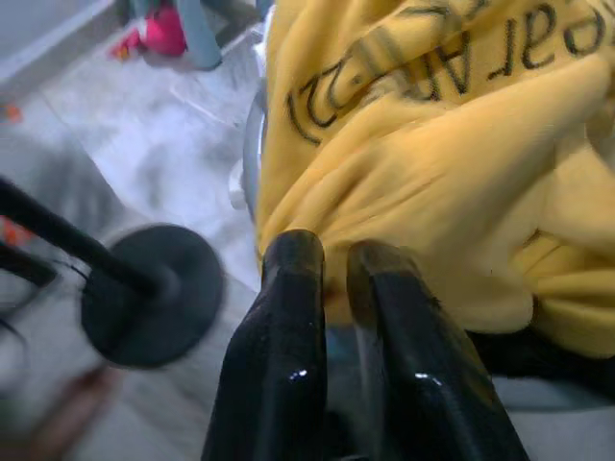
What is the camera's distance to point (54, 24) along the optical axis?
97.4 cm

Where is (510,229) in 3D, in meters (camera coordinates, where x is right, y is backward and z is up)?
(0.069, -0.131, 0.000)

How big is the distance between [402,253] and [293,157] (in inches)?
2.74

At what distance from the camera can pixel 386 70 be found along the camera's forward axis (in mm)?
132

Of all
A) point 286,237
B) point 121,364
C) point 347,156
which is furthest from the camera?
point 121,364

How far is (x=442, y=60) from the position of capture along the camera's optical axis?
134 millimetres

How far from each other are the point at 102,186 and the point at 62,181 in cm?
9.7

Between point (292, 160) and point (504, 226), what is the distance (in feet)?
0.249

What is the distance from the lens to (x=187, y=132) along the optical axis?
982mm

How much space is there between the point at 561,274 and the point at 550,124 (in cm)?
6.5

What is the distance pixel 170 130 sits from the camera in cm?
98.6

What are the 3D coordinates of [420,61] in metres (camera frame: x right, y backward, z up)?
(0.039, -0.134, 0.058)

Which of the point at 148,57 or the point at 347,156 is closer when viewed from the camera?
the point at 347,156

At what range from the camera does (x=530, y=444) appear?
675 millimetres

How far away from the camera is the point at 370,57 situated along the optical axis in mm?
131

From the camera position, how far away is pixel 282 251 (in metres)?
0.087

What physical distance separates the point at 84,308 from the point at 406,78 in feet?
2.827

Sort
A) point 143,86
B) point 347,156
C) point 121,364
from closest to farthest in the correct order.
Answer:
point 347,156 → point 121,364 → point 143,86

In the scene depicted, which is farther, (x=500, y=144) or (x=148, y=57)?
(x=148, y=57)

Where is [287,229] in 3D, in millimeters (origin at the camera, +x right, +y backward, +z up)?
(-6, -122, 0)

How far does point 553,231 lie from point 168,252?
2.615ft

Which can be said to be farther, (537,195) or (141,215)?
(141,215)

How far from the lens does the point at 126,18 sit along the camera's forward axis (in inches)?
44.03
